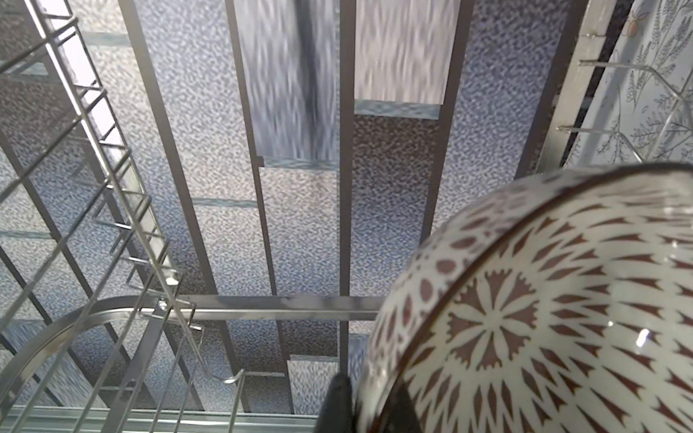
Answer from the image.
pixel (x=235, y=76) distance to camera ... 0.347 m
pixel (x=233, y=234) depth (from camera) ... 0.482 m
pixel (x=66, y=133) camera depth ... 0.399 m
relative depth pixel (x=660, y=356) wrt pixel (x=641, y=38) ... -0.118 m
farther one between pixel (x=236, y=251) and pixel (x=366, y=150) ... pixel (x=236, y=251)
